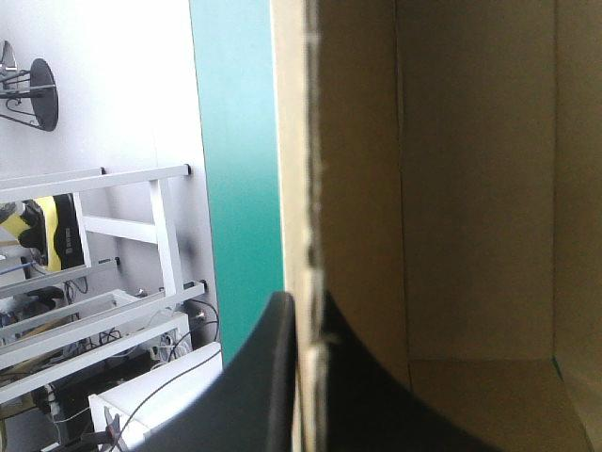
### Check whether the distance from the camera to pixel (162, 398) is below 3 feet.
No

### What is the distance between the camera and pixel (133, 352)? Round it. Use a full sentence.
The depth of pixel (133, 352) is 7 feet.

### Depth of pixel (94, 22) minus depth of pixel (268, 69)? Round it. Use a full sentence.
Compared with pixel (268, 69), pixel (94, 22) is farther from the lens by 7 feet.

### How far off is pixel (145, 25) from whoever took this picture? Round it. Use a full sentence.
The distance from the camera to pixel (145, 25) is 7 feet.

### What's the depth to pixel (109, 161)? Round it. Use a full sentence.
The estimated depth of pixel (109, 161) from the camera is 9 feet.

### What distance is pixel (101, 89) from the camera at? Round it. Use a full sentence.
The camera sees pixel (101, 89) at a depth of 9 feet.

### Report the point-to-point distance between pixel (101, 89) and pixel (268, 69). Round it. Use a full sentence.
The actual distance between pixel (101, 89) and pixel (268, 69) is close to 8 feet.

